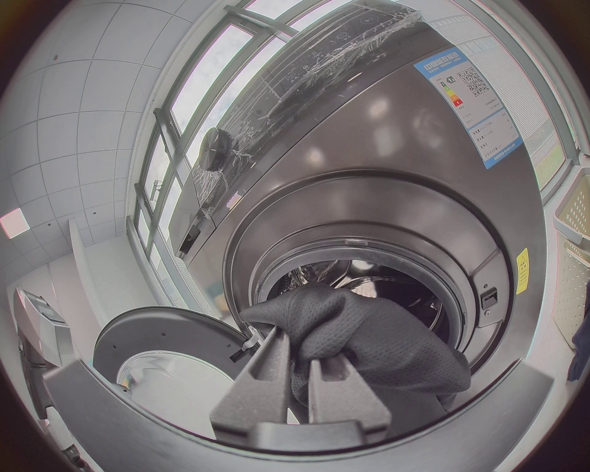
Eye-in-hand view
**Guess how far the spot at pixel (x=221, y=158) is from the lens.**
18.0 centimeters

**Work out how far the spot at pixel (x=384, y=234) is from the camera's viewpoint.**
14.3 centimeters

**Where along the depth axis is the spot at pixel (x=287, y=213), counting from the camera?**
18.0 centimeters

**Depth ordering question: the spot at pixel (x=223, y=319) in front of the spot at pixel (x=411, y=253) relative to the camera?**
no

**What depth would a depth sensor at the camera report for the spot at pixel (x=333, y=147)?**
13.1 centimeters

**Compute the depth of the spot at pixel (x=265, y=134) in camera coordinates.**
14.7 centimeters

